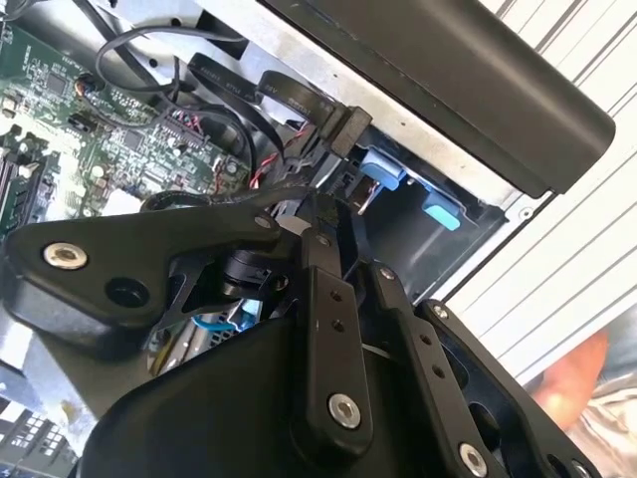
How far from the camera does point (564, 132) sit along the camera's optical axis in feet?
0.45

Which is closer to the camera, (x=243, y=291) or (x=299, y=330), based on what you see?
(x=299, y=330)

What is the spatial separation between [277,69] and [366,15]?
0.08m

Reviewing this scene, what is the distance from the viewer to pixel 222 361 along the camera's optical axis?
0.233 feet

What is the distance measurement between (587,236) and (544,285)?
0.06 metres

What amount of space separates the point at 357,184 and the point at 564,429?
629mm

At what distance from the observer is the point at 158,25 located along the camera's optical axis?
0.593 ft

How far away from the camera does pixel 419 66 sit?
125 mm

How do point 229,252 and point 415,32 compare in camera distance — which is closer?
point 229,252

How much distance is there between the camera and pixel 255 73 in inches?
7.55

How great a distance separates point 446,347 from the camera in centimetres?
10.8

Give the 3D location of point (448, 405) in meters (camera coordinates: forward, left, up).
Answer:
(0.074, -0.025, -0.032)

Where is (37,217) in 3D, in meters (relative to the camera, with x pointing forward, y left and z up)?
(0.320, 0.230, 0.017)

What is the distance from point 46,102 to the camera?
0.28 meters

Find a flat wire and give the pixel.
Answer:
[343, 130]

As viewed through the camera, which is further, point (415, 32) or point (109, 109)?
point (109, 109)

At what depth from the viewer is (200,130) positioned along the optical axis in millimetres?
282

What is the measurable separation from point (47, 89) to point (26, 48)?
0.03 m
